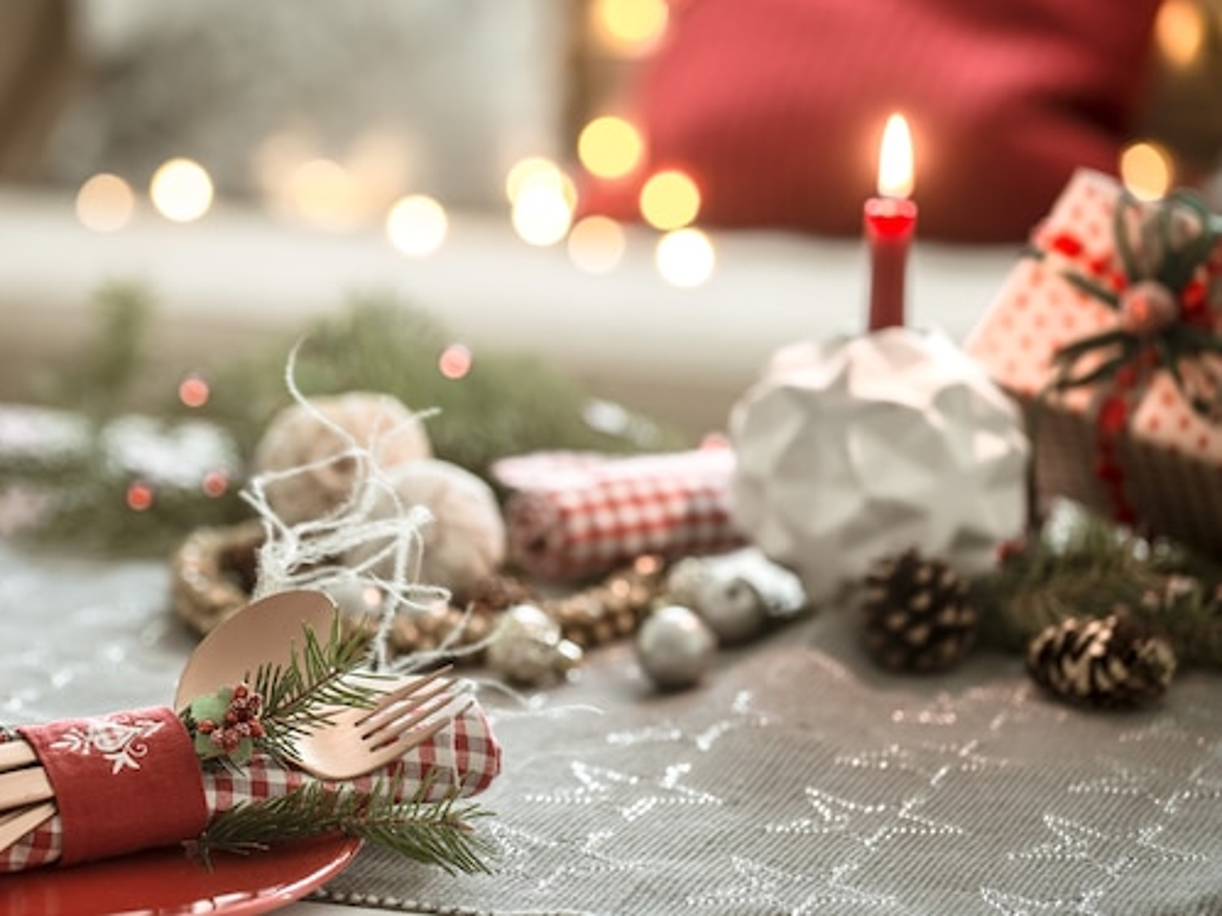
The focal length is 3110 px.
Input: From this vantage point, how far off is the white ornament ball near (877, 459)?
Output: 50 inches.
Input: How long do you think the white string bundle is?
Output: 5 inches.
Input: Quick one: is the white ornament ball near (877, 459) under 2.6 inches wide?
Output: Nope.
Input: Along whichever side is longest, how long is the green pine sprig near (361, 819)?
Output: 4 inches.
